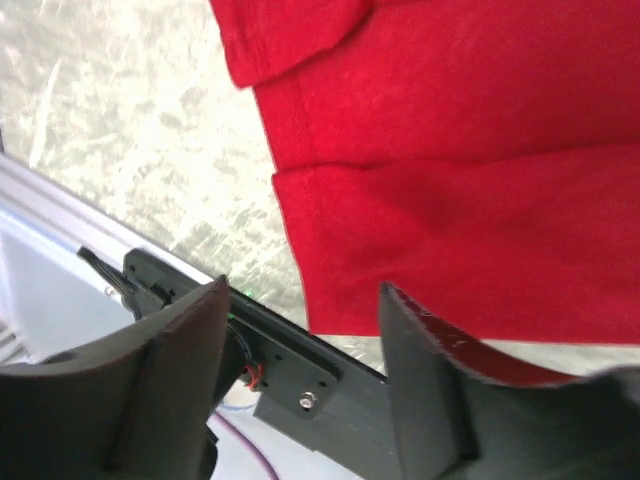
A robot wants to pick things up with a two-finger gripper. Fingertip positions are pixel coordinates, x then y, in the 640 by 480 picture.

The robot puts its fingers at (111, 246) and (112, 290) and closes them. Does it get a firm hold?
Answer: No

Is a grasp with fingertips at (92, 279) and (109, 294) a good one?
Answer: No

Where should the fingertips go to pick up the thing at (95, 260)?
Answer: [[90, 245], [130, 274]]

